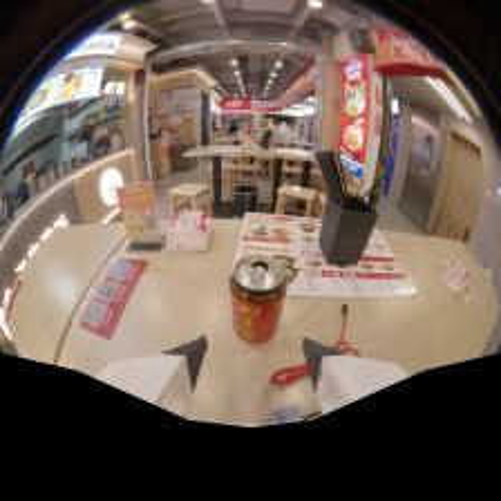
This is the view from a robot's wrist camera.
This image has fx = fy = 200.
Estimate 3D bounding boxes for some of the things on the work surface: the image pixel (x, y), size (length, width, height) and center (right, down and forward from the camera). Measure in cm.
red soda can: [258, 285], [5.4, 5.4, 11.3], [0.6, 7.0, 22.8] cm

